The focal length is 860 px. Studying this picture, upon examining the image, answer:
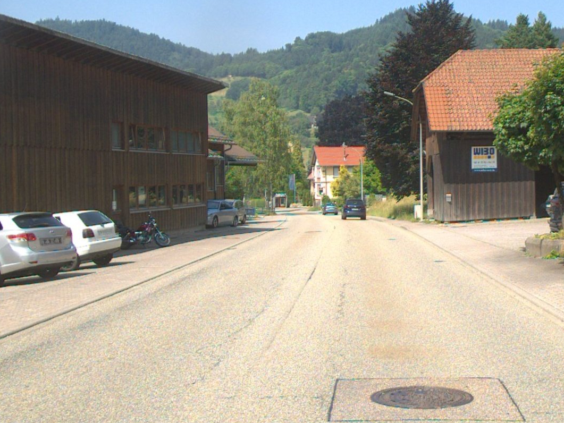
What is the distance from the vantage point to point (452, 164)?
43391 mm

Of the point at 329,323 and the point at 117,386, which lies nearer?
the point at 117,386

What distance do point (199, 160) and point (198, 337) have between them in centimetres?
3340

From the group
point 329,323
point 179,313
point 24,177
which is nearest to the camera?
point 329,323

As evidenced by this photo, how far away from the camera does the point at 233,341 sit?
31.1ft

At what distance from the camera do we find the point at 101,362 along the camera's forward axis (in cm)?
876

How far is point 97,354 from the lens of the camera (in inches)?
368

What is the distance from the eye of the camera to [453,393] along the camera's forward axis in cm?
673

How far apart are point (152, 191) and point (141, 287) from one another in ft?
92.0

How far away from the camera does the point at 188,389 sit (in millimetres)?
7184

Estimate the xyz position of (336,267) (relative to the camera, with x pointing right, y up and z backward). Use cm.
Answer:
(121, -120, -1920)

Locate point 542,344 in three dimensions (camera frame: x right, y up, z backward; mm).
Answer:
(2751, -1347, -8870)

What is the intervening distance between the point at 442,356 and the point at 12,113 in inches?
876

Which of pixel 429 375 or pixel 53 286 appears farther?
pixel 53 286

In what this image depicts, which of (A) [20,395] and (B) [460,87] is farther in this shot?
(B) [460,87]

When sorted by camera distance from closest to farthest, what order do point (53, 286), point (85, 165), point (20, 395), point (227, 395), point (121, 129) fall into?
point (227, 395) < point (20, 395) < point (53, 286) < point (85, 165) < point (121, 129)

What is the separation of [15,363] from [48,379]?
1342 mm

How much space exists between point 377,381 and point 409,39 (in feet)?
173

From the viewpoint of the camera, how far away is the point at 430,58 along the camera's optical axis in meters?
57.6

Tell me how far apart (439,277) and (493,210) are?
27.6 m

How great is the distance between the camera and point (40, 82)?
29.4 meters

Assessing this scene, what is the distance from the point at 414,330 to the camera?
9.96 meters

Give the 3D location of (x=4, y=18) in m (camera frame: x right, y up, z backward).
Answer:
(-7.95, 5.30, -25.71)
